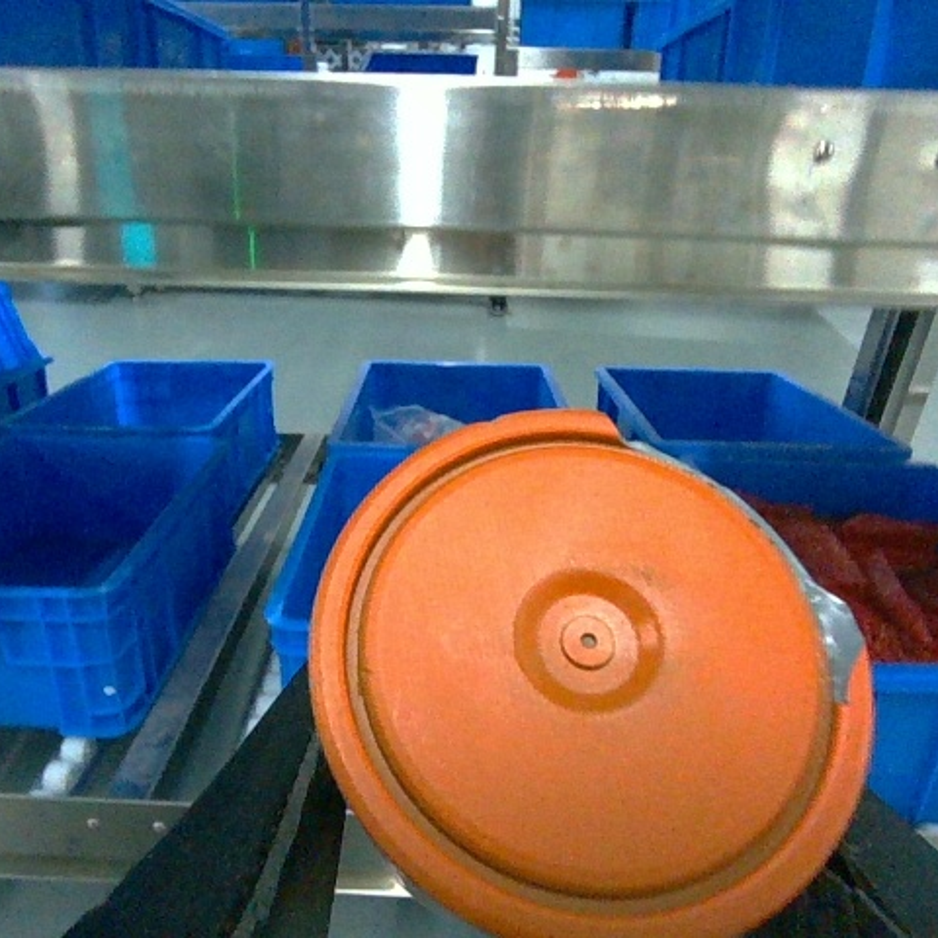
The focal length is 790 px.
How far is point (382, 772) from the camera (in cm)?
6.5
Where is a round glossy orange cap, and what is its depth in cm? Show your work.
Pixel: (583, 724)
Edge pixels: (374, 491), (784, 901)
Span in the image = sqrt((784 - 374)^2 + (901 - 491)^2) = 580 px
Actual span: about 4.7 cm
Distance = focal length * actual span / span in the image = 790 * 4.7 / 580 = 6.4 cm
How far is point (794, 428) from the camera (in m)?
1.327
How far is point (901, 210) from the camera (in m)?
0.384
